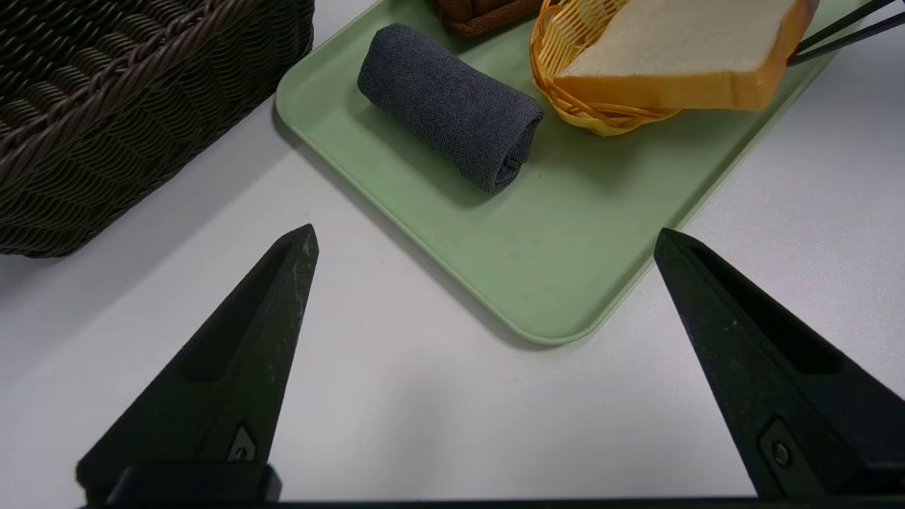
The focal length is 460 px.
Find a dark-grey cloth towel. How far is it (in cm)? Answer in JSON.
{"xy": [469, 115], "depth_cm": 25.5}
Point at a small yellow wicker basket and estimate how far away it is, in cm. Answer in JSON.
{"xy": [573, 20], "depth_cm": 28.1}
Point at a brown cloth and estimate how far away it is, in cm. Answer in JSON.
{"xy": [472, 20], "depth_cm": 30.5}
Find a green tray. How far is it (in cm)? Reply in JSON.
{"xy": [545, 244], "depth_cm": 27.6}
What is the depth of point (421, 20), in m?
0.343
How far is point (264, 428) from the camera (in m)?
0.085
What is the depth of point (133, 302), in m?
0.280
